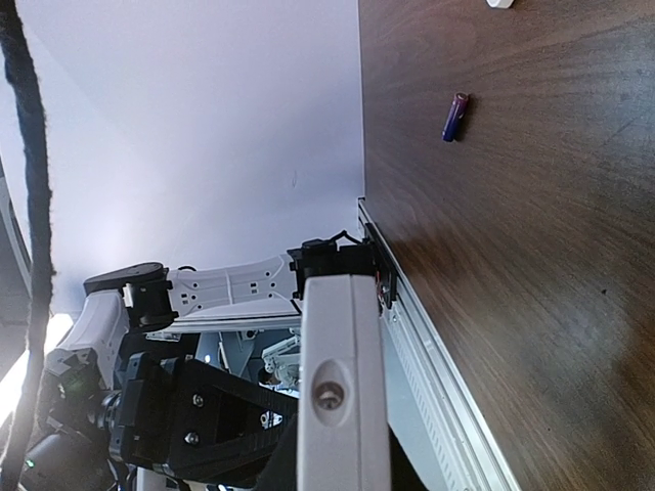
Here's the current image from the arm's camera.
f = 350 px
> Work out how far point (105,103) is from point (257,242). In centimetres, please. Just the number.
47.5
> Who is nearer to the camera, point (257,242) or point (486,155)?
point (486,155)
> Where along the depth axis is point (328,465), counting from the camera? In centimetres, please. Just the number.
4.7
